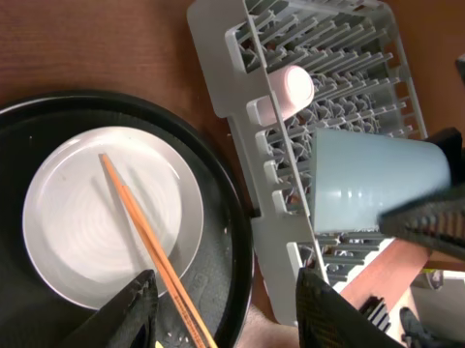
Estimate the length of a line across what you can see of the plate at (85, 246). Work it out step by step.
Actual size ~ 18.4 cm
Opposite edges: (26, 245), (195, 179)
Apparent size = sqrt((195 - 26)**2 + (245 - 179)**2) = 181 px
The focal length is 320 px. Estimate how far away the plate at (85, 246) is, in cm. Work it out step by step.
Depth = focal length * actual size / apparent size = 320 * 18.4 / 181 = 32.5 cm
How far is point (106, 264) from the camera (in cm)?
32.1
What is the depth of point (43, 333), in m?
0.279
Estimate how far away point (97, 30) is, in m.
0.362
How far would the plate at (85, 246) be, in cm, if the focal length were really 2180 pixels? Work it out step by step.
Depth = focal length * actual size / apparent size = 2180 * 18.4 / 181 = 221.6 cm
